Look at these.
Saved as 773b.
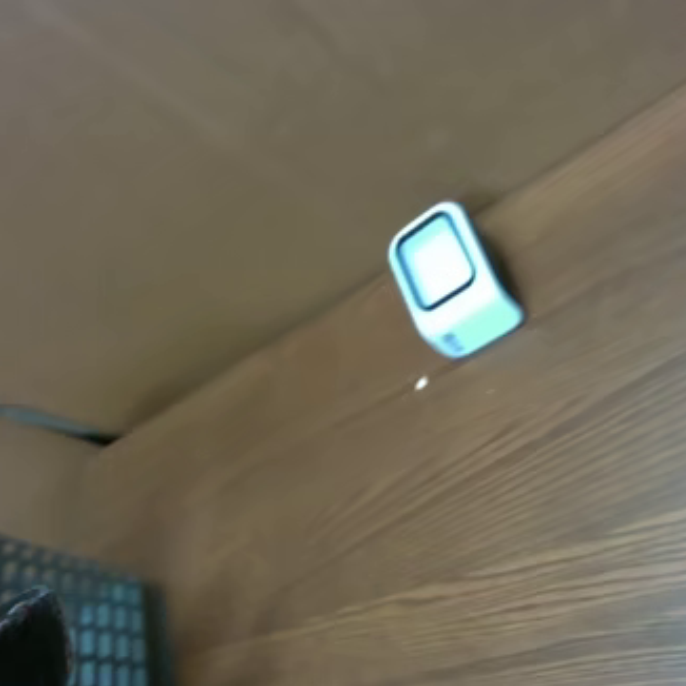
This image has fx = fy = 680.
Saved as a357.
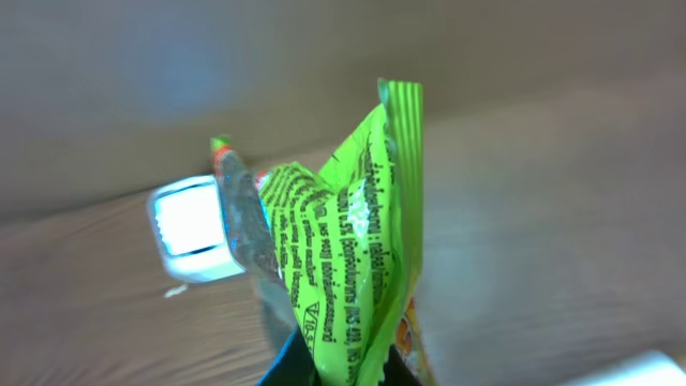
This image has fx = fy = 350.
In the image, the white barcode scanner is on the left.
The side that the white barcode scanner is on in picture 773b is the right.
